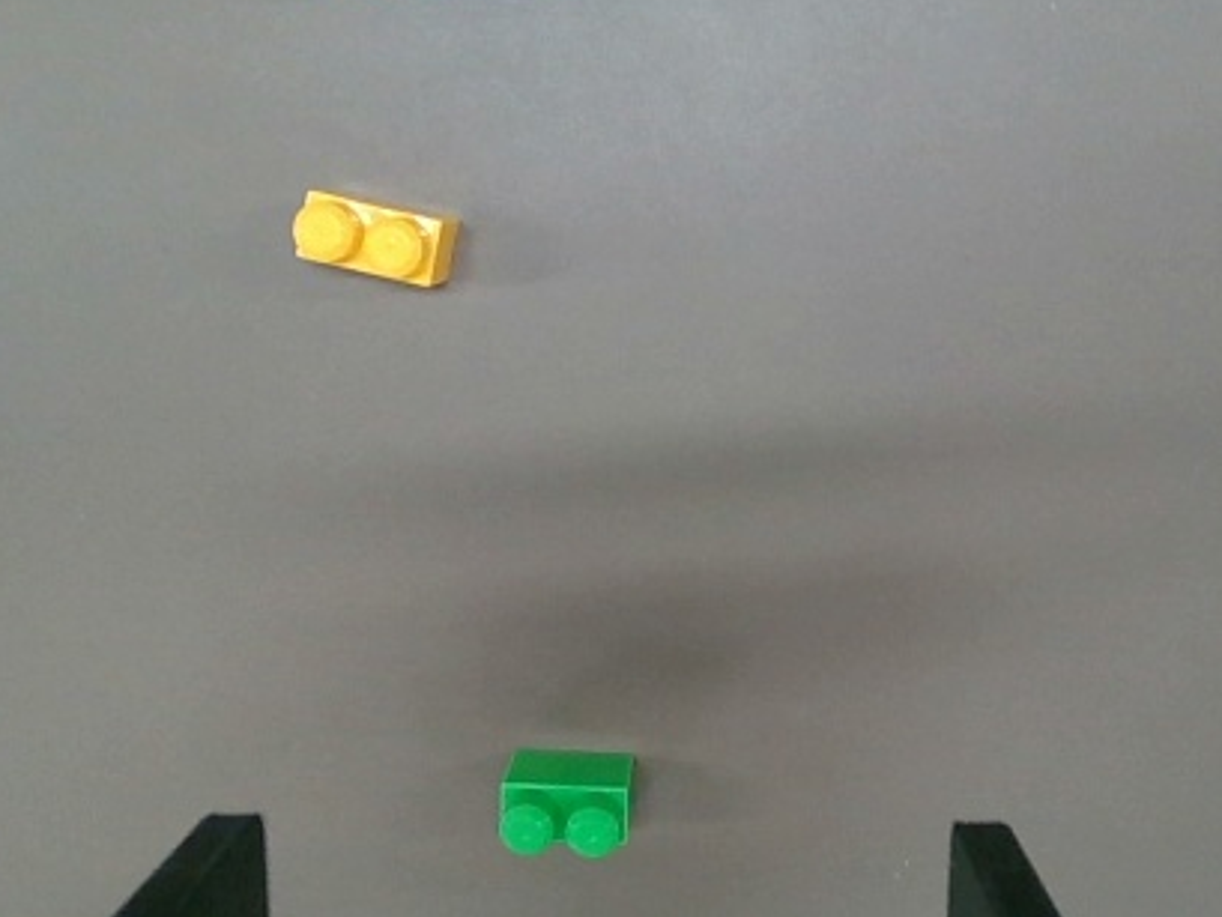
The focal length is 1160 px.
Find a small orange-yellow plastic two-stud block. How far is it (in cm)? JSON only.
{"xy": [342, 231], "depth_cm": 50.9}
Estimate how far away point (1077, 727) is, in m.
0.59
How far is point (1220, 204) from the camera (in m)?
0.55
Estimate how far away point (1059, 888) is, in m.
0.61
